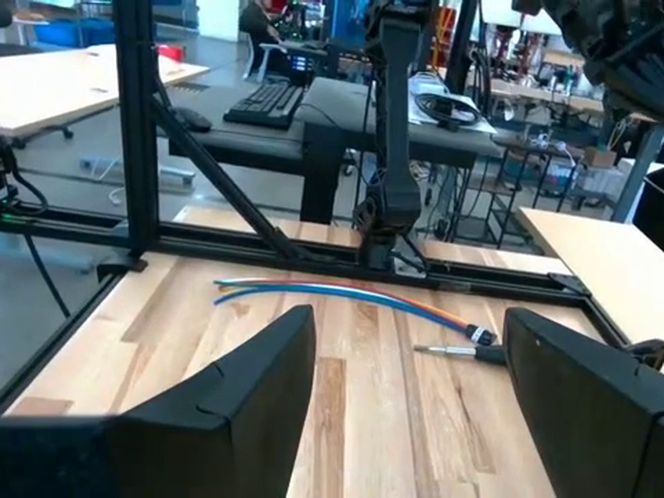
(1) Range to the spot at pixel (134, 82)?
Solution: ~59 cm
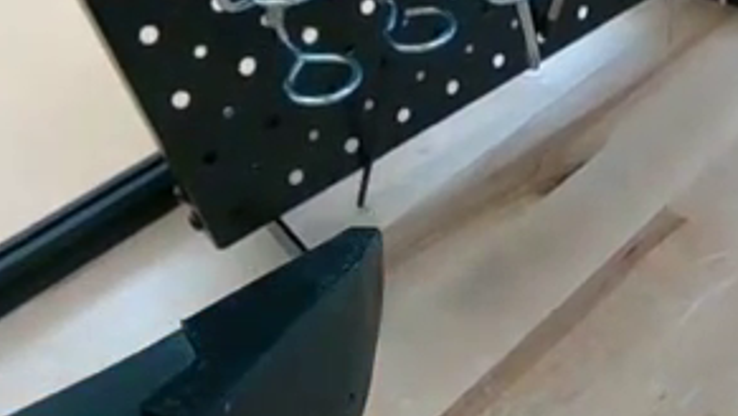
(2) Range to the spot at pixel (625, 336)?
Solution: ~27 cm
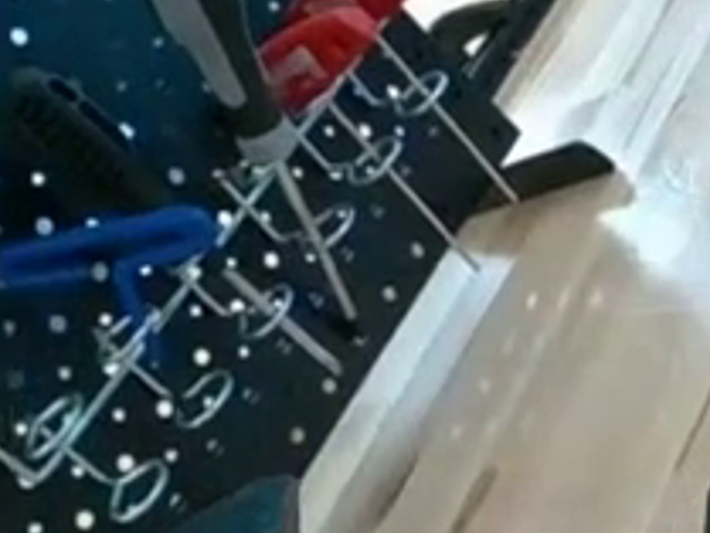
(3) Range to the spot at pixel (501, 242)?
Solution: ~52 cm
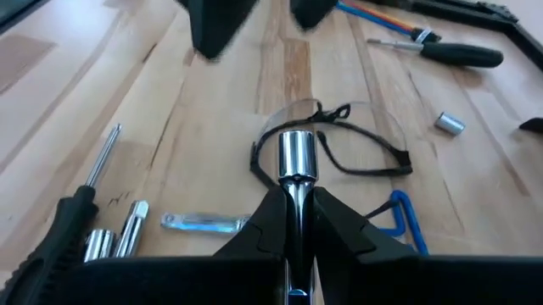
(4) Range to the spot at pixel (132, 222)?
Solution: ~17 cm
